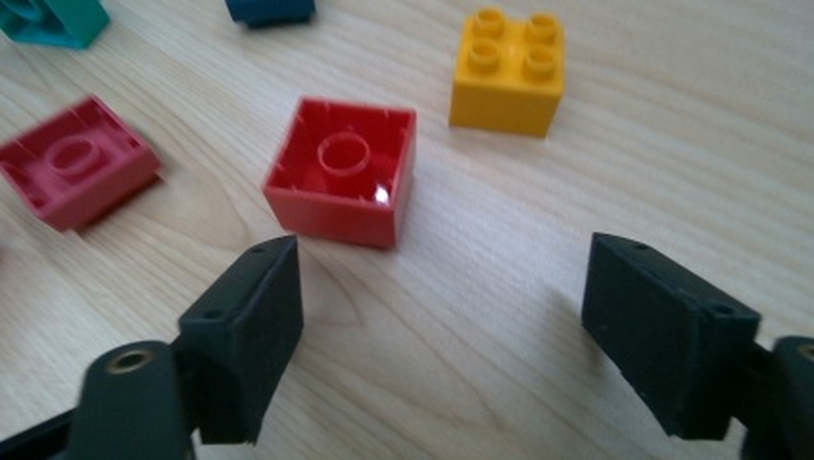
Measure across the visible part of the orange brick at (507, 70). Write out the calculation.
Physical size ~ 3.1 cm
Opposite edges: (455, 63), (563, 78)
Size in the image = sqrt((563 - 455)**2 + (78 - 63)**2) = 109 px
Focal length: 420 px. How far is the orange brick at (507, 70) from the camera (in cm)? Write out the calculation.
Distance = focal length * physical size / size in the image = 420 * 3.1 / 109 = 11.9 cm
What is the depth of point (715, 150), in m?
0.132
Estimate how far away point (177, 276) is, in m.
0.111
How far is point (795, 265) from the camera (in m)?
0.112
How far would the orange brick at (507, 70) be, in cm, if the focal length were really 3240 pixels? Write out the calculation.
Distance = focal length * physical size / size in the image = 3240 * 3.1 / 109 = 92.1 cm
